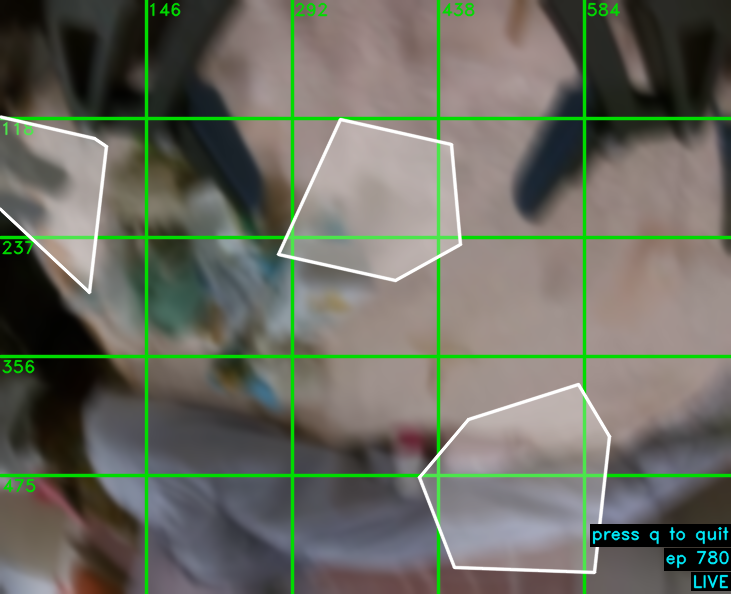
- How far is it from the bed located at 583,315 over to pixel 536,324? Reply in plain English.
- Approximately 5.3 centimeters.
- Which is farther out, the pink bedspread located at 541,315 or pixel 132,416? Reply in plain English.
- Pixel 132,416 is farther.
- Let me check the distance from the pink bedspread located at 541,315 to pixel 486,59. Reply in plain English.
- Roughly 23.8 centimeters.
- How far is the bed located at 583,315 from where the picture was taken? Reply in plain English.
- 27.2 centimeters or so.
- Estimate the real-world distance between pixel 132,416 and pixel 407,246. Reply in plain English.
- roughly 45.8 centimeters
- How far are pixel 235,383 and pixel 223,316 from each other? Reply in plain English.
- Around 10.0 centimeters, point to point.
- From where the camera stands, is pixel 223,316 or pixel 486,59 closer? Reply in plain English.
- pixel 486,59
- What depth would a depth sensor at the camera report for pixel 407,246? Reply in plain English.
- The depth is 25.1 centimeters.
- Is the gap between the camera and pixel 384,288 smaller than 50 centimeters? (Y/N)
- Y
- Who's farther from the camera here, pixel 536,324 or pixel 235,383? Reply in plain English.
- Pixel 235,383 sits farther back.
